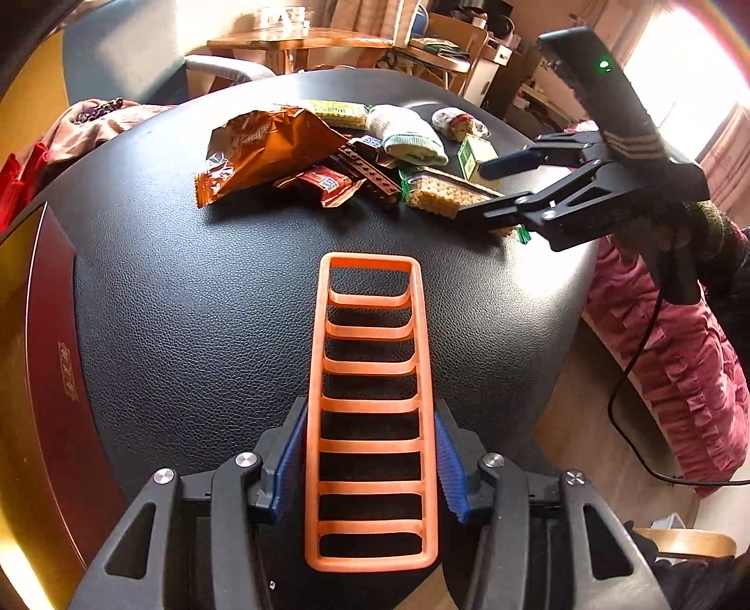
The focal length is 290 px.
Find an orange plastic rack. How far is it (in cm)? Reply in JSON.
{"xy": [415, 329], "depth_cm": 13.2}
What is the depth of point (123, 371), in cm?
11.6
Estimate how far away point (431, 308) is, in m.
0.171
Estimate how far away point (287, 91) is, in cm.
30.1
